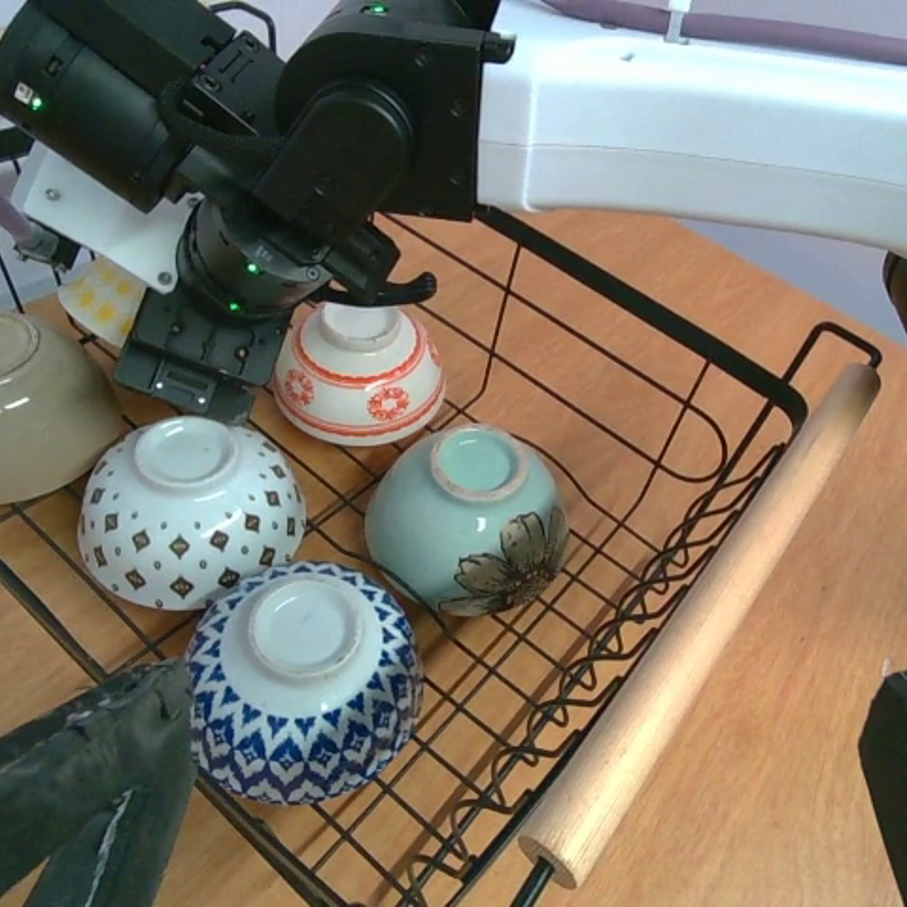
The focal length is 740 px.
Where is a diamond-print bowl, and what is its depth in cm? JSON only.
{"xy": [195, 509], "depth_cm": 36.5}
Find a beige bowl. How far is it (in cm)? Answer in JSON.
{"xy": [19, 407], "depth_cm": 37.9}
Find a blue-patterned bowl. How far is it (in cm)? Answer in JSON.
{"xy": [305, 662], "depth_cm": 31.7}
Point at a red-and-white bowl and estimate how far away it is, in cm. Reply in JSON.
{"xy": [359, 378], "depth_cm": 44.5}
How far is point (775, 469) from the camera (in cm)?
27.7
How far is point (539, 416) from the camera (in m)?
0.551
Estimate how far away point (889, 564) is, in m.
0.521
